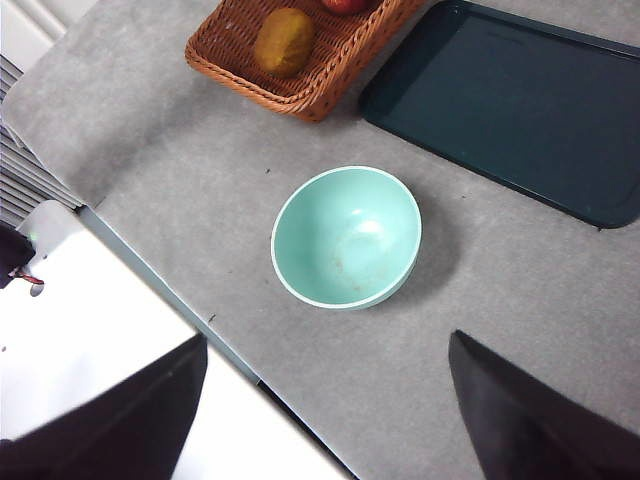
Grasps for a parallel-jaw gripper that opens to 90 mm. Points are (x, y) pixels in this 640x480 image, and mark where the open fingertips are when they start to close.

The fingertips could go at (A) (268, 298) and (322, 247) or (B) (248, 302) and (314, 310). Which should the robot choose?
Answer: A

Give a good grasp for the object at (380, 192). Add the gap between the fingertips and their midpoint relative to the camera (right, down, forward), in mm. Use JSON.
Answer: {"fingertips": [[356, 227], [383, 168]], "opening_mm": 59, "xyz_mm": [36, -35, 384]}

